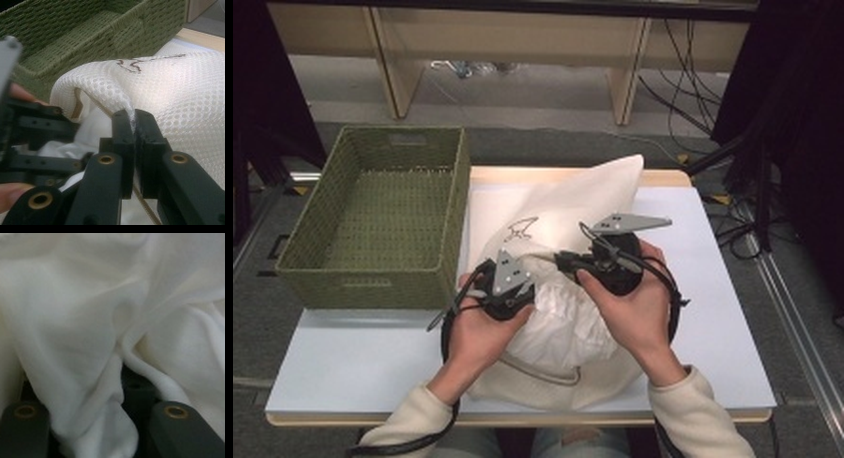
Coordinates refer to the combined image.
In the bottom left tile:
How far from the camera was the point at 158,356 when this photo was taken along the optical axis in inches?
3.83

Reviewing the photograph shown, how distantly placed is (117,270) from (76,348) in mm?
27

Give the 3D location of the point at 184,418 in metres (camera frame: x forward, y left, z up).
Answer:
(0.075, -0.017, -0.018)

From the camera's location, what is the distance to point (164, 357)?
98mm

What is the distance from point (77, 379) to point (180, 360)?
3.7 centimetres

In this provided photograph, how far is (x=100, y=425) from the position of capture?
7.7 cm

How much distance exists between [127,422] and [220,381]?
3.7cm

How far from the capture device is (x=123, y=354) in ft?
0.289

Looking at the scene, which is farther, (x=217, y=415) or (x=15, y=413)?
(x=217, y=415)

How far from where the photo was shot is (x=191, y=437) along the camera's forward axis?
69 millimetres

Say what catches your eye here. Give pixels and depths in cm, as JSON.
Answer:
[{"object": "white garment", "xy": [189, 287], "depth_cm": 9.9}]

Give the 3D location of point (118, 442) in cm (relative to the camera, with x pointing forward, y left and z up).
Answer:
(7.9, -0.1, -2.6)

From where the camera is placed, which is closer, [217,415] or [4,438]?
[4,438]

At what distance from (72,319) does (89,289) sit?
0.011 meters

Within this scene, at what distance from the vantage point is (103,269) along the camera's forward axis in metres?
0.085

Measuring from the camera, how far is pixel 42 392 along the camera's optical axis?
0.075 meters

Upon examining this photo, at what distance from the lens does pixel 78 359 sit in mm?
78
